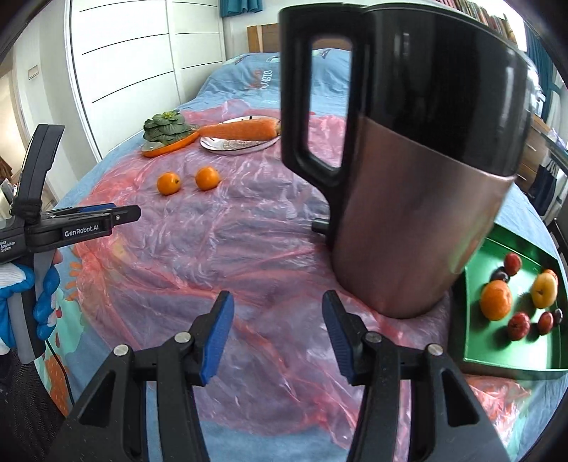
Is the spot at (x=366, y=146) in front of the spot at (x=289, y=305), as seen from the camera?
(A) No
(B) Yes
(B) Yes
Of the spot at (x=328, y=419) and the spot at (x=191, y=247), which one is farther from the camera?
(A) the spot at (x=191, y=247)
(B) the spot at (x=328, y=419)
(A) the spot at (x=191, y=247)
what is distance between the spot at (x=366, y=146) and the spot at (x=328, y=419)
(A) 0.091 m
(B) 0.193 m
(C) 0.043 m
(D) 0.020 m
(B) 0.193 m
